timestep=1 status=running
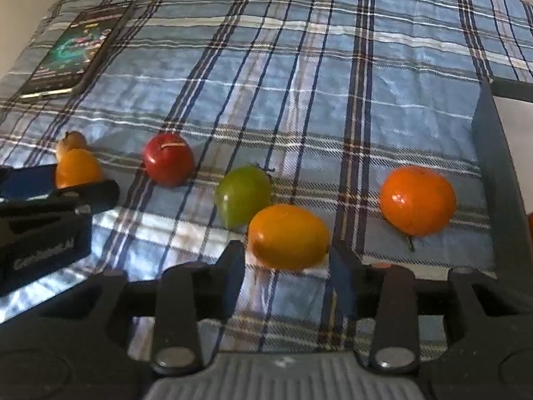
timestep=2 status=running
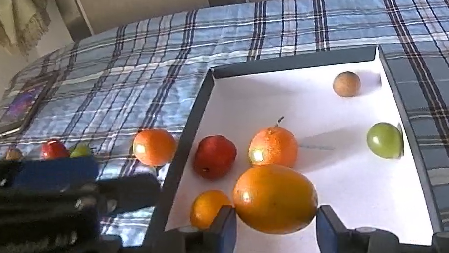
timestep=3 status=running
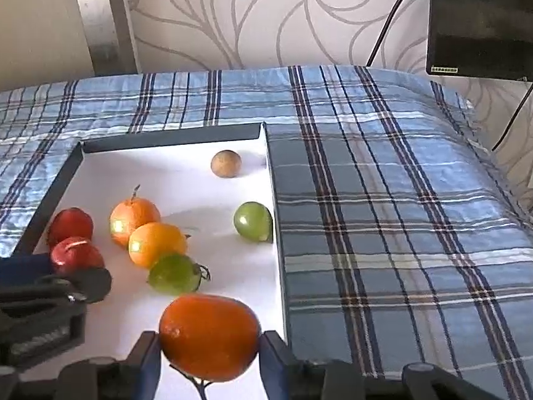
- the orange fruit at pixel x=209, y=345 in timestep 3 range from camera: 14 centimetres.
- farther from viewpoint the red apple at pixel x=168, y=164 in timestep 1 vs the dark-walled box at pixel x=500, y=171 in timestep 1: The red apple.
